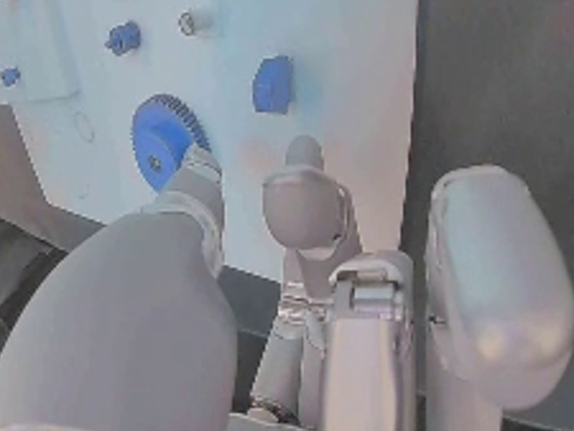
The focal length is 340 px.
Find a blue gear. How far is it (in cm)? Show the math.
Position in the image: (161, 131)
Edges: (136, 158), (193, 112)
Apparent size = sqrt((193 - 136)^2 + (158 - 112)^2) = 73 px
Physical size: about 4.6 cm
Distance = focal length * physical size / apparent size = 340 * 4.6 / 73 = 21.4 cm
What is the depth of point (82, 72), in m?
0.239
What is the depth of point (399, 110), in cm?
14.0
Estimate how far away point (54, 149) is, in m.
0.320
